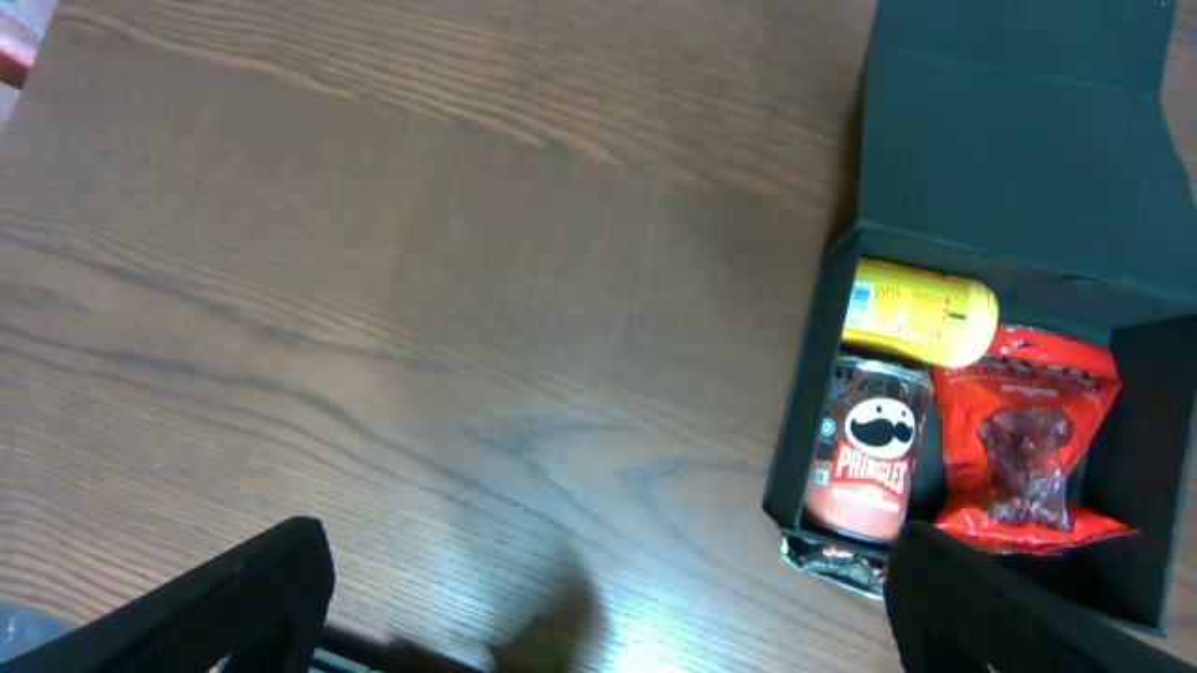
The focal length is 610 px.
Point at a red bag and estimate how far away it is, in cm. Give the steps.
Pixel: (1023, 402)
Endpoints: (1034, 329), (1034, 552)
Size in pixels = 552 - 329 = 223 px
Real size: about 14.1 cm
Distance = focal length * real size / size in pixels = 610 * 14.1 / 223 = 38.6 cm
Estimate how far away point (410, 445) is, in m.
0.446
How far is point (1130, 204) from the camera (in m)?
0.351
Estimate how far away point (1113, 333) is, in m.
0.395
